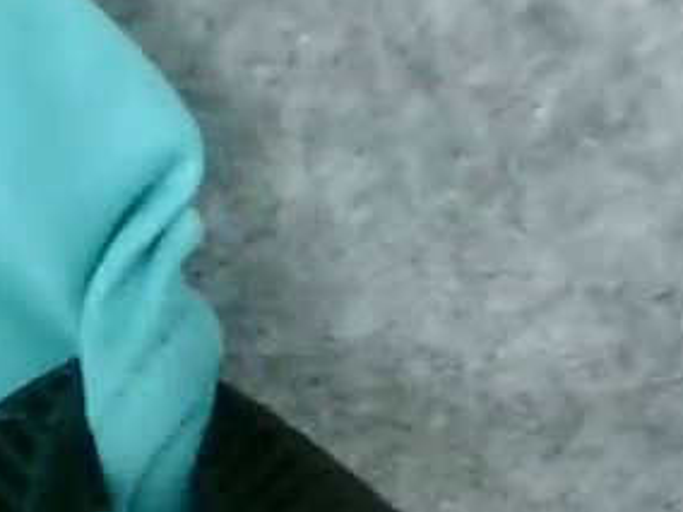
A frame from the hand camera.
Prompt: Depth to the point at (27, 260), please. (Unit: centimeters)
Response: 11.2 centimeters

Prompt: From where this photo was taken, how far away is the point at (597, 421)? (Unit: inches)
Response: 5.2 inches

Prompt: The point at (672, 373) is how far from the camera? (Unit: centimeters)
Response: 13.0 centimeters

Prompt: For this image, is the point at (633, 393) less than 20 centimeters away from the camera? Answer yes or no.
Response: yes

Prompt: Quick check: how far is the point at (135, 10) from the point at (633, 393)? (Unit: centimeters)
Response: 7.1 centimeters

